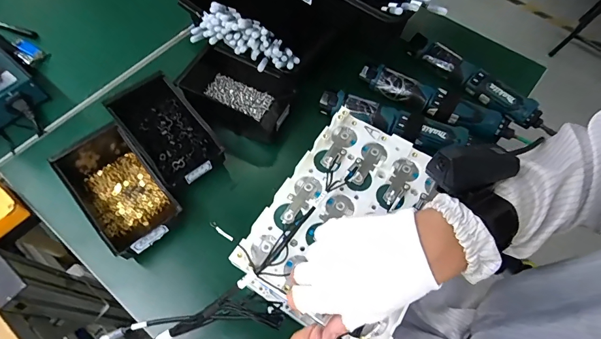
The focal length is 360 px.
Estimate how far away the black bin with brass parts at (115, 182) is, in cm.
52.9
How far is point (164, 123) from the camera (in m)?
0.537
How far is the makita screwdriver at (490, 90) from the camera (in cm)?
65.8
